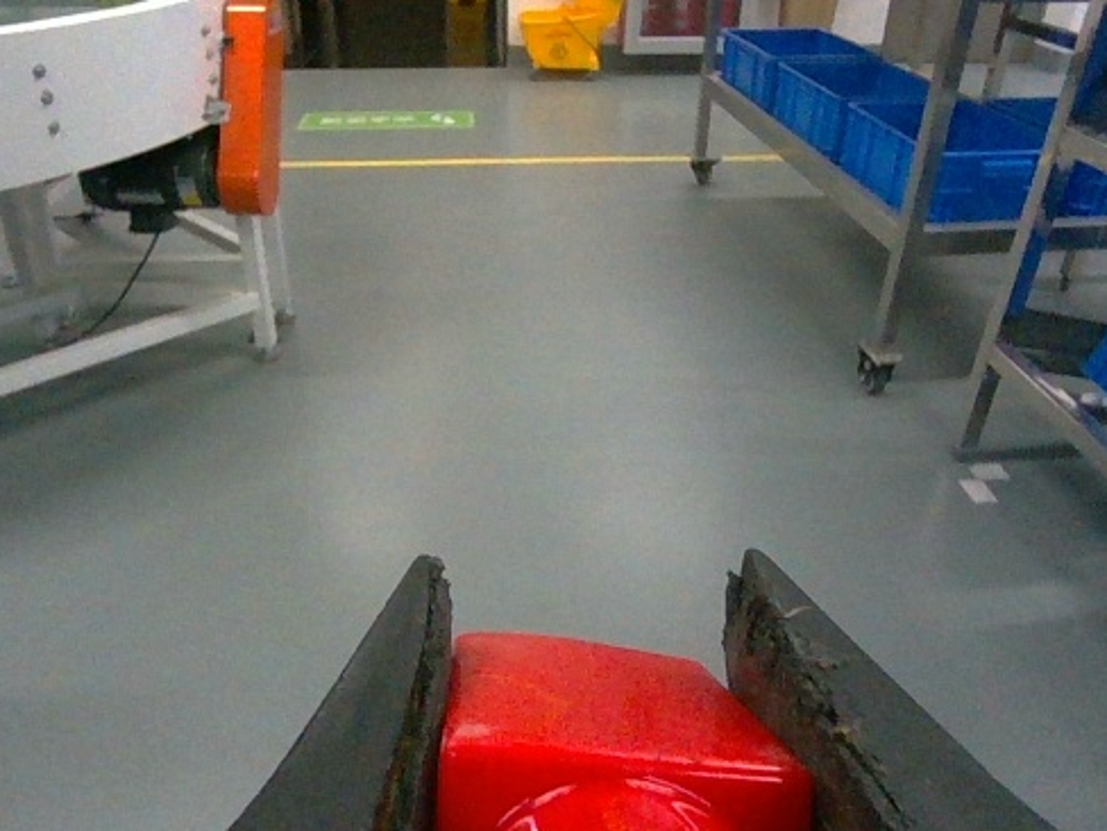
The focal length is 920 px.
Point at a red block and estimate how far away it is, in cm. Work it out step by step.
Pixel: (552, 714)
Edges: (441, 769), (801, 769)
Size in pixels = 801 - 441 = 360 px
True size ≈ 2.9 cm
Distance = focal length * true size / size in pixels = 920 * 2.9 / 360 = 7.4 cm
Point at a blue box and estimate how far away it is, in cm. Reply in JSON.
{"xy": [881, 155], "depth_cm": 207.0}
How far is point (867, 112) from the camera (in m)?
2.23
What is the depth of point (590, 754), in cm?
7.7
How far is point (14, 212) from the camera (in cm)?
210.9
